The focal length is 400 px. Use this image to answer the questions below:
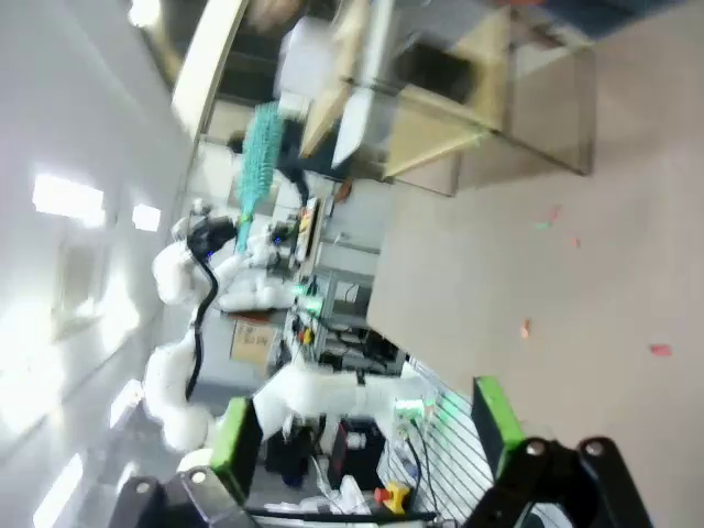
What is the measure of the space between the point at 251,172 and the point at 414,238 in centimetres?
45.1

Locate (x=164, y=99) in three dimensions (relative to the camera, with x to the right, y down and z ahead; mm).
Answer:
(-2007, -1836, 3616)

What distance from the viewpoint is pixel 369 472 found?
211.7 cm

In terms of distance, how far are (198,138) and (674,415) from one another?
574.5 cm

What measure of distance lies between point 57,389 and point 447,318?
3.035 m

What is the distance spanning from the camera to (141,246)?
4094mm

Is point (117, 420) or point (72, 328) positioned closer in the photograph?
point (72, 328)

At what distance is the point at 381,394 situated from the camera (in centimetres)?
102.1

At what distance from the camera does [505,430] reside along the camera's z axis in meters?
0.102

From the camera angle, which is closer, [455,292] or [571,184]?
[571,184]

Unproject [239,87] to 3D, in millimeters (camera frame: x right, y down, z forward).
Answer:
(-1588, -2580, 4979)

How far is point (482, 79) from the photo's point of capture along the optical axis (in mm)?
458

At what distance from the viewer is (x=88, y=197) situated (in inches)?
99.54

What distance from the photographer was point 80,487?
242.8 cm

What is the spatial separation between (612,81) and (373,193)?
3767 millimetres

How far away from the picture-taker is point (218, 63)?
4.728m

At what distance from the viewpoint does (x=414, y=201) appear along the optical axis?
104.7 centimetres

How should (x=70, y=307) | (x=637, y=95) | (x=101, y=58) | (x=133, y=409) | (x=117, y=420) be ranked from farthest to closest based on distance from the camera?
(x=133, y=409)
(x=117, y=420)
(x=70, y=307)
(x=101, y=58)
(x=637, y=95)

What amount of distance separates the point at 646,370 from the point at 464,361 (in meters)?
0.376

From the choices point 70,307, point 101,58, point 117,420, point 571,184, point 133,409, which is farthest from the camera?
point 133,409

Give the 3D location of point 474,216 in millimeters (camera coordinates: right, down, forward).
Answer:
(239, -109, 745)

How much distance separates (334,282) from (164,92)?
9.491 feet

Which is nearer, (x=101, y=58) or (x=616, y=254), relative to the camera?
(x=616, y=254)
